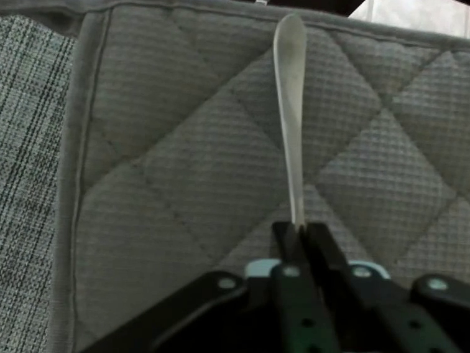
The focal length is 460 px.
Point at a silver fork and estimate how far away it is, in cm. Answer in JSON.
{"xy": [292, 85], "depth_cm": 18.4}
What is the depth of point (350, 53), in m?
0.20
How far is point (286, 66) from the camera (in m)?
0.18
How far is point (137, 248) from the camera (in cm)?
17.6
